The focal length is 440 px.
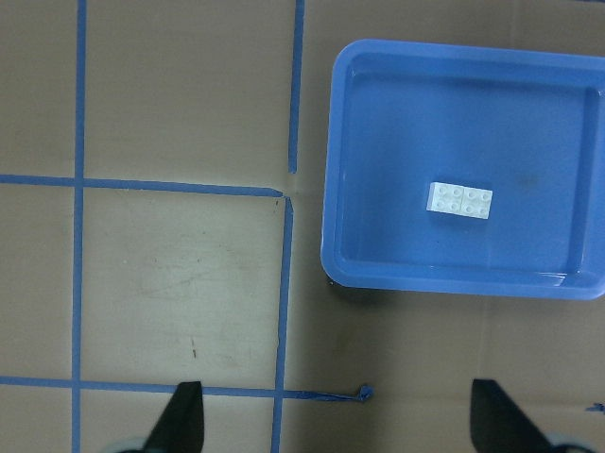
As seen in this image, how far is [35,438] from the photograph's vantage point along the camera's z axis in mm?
519

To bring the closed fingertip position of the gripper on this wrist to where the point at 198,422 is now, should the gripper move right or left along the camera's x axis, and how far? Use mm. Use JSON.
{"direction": "left", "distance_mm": 46}

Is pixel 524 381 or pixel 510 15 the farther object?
pixel 524 381

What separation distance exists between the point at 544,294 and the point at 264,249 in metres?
0.32

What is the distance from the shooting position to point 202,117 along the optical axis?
0.49 m

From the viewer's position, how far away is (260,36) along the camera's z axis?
1.588 ft

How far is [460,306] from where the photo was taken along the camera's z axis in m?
0.52

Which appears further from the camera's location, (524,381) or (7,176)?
(524,381)

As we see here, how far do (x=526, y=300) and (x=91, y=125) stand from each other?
0.54 metres

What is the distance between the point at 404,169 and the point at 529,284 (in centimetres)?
18.8

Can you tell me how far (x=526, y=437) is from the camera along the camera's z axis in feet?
0.36

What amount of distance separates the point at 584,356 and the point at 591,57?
343 mm

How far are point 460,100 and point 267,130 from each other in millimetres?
221

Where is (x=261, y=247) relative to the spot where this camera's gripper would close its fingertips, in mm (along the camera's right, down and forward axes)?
(-63, -35, 344)

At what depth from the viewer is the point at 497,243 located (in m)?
0.51

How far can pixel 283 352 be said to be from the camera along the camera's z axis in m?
0.52

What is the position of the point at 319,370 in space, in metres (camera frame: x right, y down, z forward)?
(0.017, 0.168, 0.518)

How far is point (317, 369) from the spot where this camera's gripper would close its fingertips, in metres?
0.37

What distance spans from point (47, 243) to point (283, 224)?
0.27 metres

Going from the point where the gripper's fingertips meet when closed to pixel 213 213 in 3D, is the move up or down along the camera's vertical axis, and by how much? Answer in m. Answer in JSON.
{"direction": "up", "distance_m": 0.074}

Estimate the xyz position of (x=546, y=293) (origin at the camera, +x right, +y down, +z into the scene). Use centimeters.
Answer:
(26.6, 7.1, 48.2)

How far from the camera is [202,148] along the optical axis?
0.49 m

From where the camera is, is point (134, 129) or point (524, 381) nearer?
point (134, 129)

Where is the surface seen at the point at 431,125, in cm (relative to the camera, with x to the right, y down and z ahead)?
(14.3, -11.7, 49.6)

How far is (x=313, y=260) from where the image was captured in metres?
0.51
